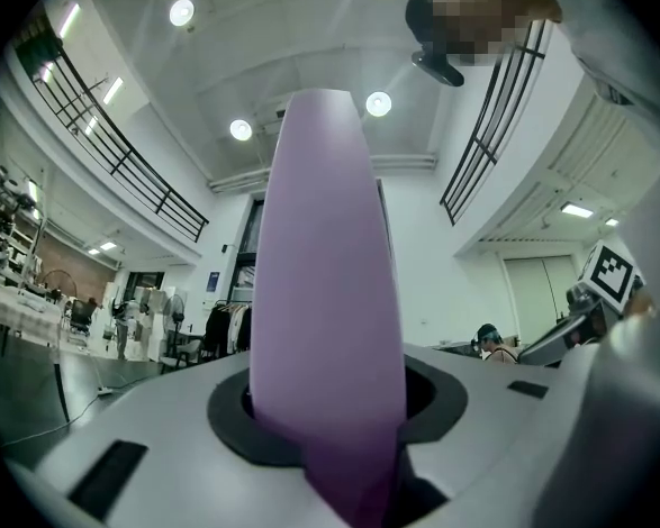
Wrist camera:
- What's the z-distance of the spot at pixel column 394, row 209 from the camera? Use a full sentence.
- The scene depth at the spot at pixel column 394, row 209 is 3.37 m.
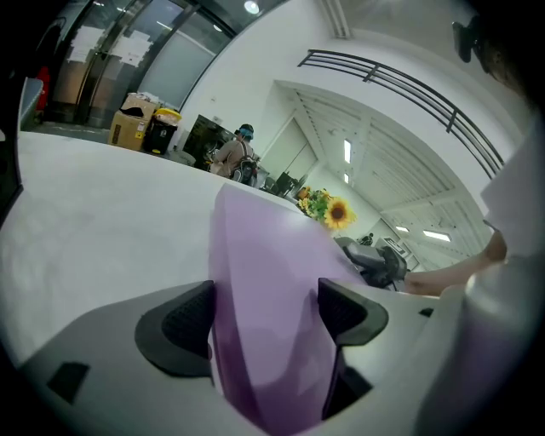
- What's the z-distance of the spot at pixel column 168, row 228 from the camera? Use a full sentence.
- The scene depth at the spot at pixel column 168, row 228 is 0.13 m.
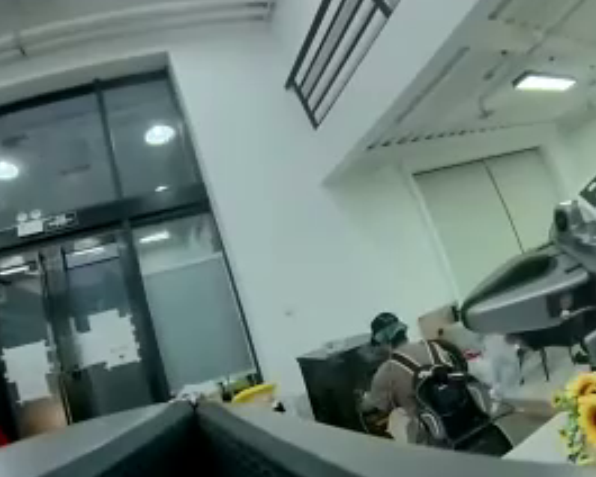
- What's the z-distance of the spot at pixel column 282, row 239 from the camera? Use a full sentence.
- The scene depth at the spot at pixel column 282, row 239 is 3.36 m.
